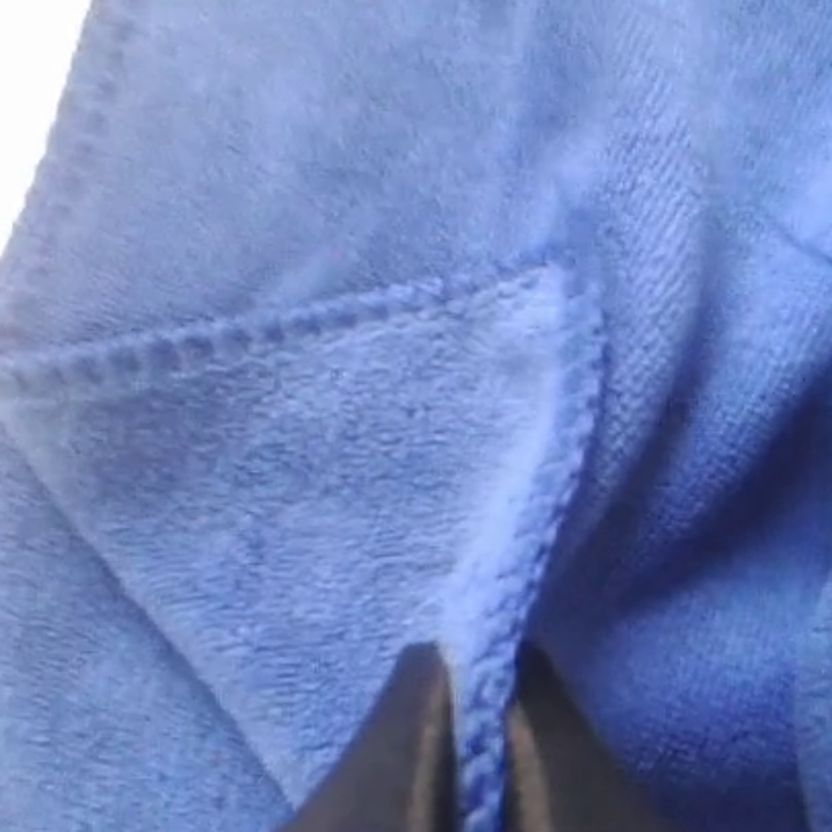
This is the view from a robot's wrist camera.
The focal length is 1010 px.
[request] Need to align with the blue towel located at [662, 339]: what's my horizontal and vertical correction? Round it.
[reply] I'd say 2 centimetres right and 4 centimetres up.
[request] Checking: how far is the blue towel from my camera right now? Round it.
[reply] It's about 12 centimetres away.
